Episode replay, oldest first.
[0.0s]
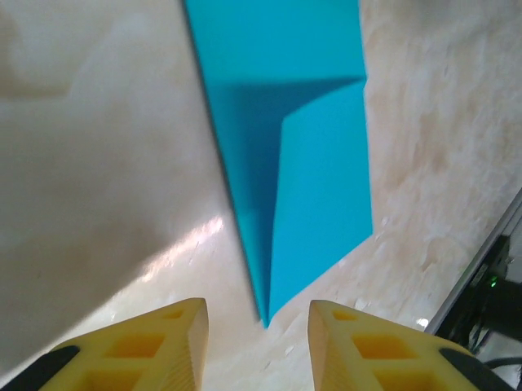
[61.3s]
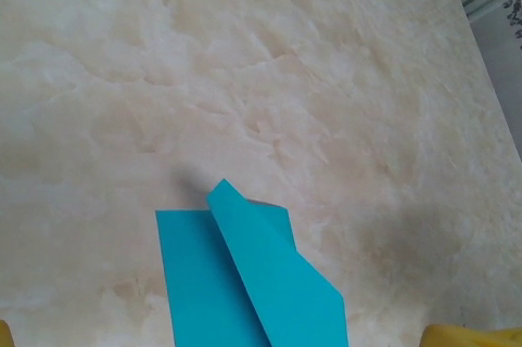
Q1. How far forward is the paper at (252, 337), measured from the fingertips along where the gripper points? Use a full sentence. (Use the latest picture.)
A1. Along the gripper's pointing direction, the paper at (252, 337) lies ahead of the fingertips by 102 mm.

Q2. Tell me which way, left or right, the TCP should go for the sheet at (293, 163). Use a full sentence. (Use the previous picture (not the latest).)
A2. With respect to the fingers, the sheet at (293, 163) is located on the right.

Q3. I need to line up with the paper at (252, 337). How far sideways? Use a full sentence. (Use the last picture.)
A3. The sideways correction needed to align the end effector with the paper at (252, 337) is 20 mm right.

